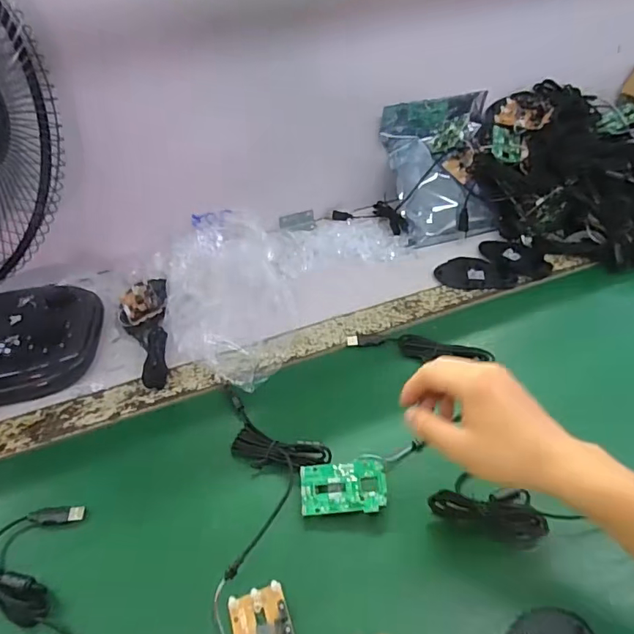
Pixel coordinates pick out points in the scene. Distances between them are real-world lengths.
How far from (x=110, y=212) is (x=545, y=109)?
699mm

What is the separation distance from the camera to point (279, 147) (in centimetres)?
95.8

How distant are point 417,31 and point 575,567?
2.970 feet

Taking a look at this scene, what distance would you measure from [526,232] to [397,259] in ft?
0.679

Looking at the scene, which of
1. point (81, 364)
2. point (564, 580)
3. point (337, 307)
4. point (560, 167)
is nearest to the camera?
point (564, 580)

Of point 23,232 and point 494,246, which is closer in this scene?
point 23,232

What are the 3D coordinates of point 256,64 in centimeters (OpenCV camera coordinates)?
(-10.8, -44.9, 86.5)

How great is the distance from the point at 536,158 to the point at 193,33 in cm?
57.5

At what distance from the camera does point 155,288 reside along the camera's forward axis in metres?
0.670

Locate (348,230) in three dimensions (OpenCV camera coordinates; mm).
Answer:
(50, -139, 785)

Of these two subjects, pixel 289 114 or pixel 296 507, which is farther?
pixel 289 114

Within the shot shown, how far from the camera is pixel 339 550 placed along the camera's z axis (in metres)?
0.446

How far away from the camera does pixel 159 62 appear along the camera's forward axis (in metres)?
0.751

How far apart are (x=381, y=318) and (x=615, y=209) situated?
0.399m

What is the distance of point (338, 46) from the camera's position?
912 mm

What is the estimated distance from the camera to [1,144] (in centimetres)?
44.7

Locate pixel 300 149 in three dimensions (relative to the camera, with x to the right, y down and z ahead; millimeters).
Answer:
(-33, -338, 981)

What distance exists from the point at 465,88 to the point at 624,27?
0.280 metres

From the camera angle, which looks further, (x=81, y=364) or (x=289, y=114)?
(x=289, y=114)

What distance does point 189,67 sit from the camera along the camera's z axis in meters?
0.794

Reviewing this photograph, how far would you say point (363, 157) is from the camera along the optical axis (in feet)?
3.386

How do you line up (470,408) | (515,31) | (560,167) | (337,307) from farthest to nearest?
(515,31) → (560,167) → (337,307) → (470,408)

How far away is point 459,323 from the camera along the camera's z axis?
0.641m
